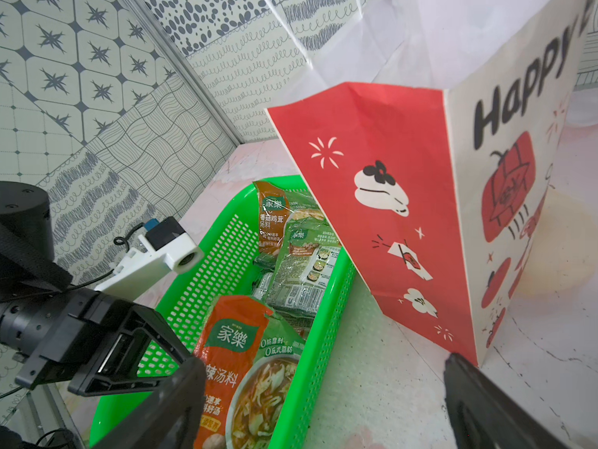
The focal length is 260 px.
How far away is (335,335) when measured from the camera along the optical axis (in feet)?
1.06

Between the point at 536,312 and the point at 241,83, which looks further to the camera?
the point at 241,83

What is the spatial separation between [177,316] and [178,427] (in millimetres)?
341

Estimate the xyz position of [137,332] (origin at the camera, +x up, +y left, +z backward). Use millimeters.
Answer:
(-86, 138, -239)

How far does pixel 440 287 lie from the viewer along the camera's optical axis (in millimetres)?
181

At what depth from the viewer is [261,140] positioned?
880 mm

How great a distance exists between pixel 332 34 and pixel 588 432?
624mm

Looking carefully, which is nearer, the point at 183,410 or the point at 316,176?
the point at 183,410

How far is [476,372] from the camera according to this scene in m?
0.08

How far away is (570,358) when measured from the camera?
209mm

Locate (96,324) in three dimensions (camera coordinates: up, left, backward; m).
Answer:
(-0.073, 0.157, -0.220)

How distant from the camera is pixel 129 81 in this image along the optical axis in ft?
2.29

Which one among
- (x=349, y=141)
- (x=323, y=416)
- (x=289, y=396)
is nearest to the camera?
(x=349, y=141)

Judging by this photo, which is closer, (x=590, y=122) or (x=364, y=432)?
(x=364, y=432)

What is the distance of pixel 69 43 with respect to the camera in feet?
2.01

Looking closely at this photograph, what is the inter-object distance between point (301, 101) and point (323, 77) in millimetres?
72

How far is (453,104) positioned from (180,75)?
892mm

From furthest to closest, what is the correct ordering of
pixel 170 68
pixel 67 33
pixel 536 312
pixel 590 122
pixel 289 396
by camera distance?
pixel 170 68 > pixel 67 33 > pixel 590 122 > pixel 536 312 > pixel 289 396

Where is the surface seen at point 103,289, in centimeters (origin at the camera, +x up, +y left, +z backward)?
(-5.6, 17.8, -25.7)

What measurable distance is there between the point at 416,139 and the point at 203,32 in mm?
761

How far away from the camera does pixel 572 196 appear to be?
0.28 meters

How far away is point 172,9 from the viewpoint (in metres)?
0.66

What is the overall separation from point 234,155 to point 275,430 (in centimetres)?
76.5
